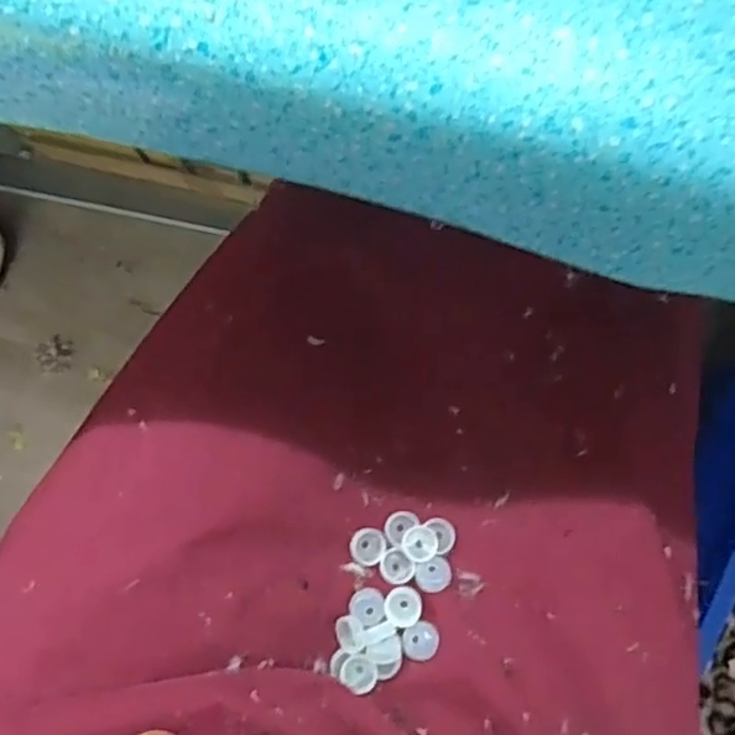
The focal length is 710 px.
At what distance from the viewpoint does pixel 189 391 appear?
0.323 meters

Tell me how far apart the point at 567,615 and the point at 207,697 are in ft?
0.502

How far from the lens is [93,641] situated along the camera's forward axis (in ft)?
0.919

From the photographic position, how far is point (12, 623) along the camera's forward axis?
0.966ft

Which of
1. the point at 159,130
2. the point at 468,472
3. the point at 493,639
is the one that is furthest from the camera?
the point at 468,472

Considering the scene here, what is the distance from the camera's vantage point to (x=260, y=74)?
0.543 ft

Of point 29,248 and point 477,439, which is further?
point 29,248

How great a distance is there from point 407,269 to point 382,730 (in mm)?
209

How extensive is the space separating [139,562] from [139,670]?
0.042m

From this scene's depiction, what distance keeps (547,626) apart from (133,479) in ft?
0.633

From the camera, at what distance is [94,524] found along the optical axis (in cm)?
31.1

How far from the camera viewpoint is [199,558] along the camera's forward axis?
0.302m

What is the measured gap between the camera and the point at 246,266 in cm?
34.6

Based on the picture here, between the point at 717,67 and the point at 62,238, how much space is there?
88.5cm

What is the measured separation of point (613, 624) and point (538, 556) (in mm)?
41

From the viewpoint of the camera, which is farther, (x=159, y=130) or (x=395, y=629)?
(x=395, y=629)

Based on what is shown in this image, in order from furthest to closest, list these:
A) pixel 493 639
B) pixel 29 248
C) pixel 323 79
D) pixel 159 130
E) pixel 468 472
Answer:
1. pixel 29 248
2. pixel 468 472
3. pixel 493 639
4. pixel 159 130
5. pixel 323 79

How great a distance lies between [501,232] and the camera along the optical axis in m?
0.196

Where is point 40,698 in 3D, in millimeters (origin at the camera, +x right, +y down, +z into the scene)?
(-126, 127, 271)

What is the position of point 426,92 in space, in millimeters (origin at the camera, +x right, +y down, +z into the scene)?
(14, -64, 165)

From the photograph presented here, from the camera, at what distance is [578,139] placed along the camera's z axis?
0.547 ft

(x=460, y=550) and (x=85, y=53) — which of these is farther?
(x=460, y=550)

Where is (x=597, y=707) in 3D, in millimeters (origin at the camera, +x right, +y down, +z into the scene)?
(95, 141, 292)
